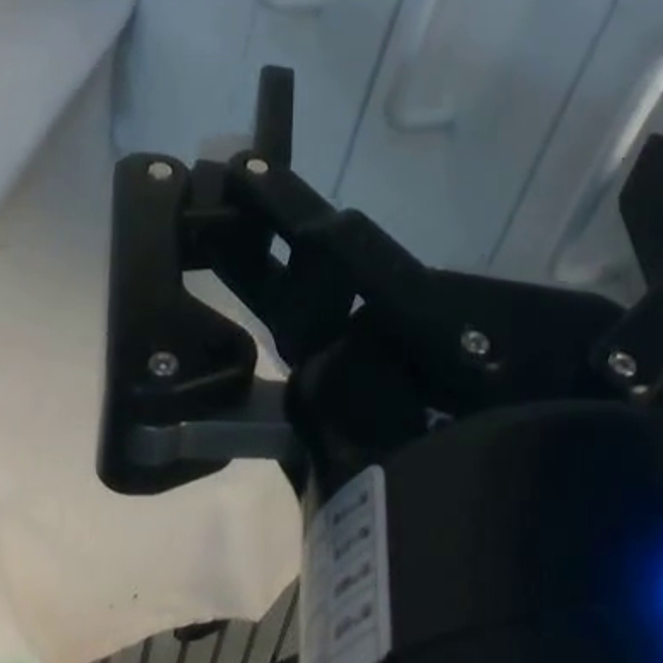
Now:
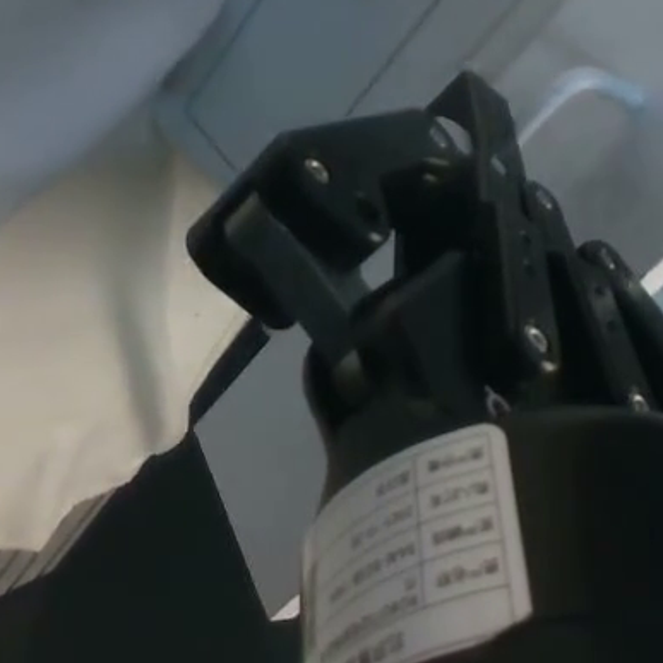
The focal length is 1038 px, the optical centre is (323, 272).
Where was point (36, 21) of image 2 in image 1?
out of view
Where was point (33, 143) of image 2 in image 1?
out of view
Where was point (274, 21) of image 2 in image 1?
[174, 11]
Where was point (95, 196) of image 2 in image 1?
[100, 239]
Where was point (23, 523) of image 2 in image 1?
[229, 593]
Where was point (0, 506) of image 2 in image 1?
[191, 574]
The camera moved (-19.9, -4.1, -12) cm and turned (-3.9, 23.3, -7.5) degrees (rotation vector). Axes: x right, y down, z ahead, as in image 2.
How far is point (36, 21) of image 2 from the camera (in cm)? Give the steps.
Same point in image 1: out of view, so can't triangulate
Depth ~ 45.1 cm
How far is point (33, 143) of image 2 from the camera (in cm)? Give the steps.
Same point in image 1: out of view, so can't triangulate
Depth ~ 49.2 cm
